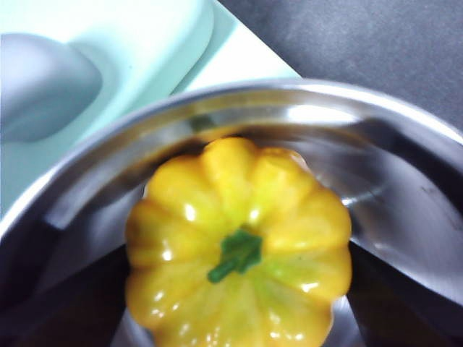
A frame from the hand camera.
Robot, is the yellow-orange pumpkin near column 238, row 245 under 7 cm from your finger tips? yep
